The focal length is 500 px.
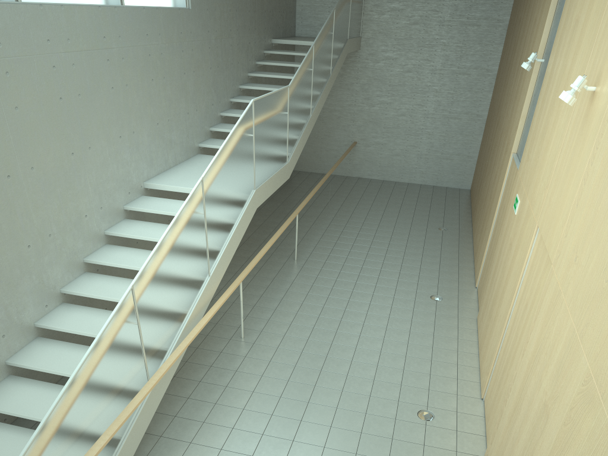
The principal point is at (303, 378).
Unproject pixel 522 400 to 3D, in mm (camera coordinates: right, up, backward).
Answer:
(1712, -168, -3946)

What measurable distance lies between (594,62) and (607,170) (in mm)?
1326

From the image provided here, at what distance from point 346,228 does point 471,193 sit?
13.9ft

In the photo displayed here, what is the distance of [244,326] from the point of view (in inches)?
271

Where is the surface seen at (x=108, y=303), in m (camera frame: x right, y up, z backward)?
(-2.49, 0.96, -6.43)

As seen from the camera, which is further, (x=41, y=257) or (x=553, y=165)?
(x=41, y=257)

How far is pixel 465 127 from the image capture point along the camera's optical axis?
474 inches

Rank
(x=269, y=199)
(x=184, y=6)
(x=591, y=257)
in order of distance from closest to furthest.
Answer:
(x=591, y=257) < (x=184, y=6) < (x=269, y=199)

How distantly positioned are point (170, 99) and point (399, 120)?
720 cm

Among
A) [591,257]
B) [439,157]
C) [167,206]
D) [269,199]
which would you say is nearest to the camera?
[591,257]

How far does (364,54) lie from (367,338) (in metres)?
8.59

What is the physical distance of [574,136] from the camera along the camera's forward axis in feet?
12.6

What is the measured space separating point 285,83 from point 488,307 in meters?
8.47

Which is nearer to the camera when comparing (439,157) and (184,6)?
(184,6)

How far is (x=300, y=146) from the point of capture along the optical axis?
320 inches

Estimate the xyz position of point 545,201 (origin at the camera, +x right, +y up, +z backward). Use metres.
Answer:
(2.11, 1.54, -4.39)

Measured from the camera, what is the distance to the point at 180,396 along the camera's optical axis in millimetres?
5593

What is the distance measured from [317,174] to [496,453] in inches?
426

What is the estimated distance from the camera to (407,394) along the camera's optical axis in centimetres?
580

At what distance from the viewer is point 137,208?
6317 millimetres

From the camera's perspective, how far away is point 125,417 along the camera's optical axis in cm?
400

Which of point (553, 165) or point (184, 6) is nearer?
point (553, 165)

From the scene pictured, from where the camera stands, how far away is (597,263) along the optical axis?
287 cm
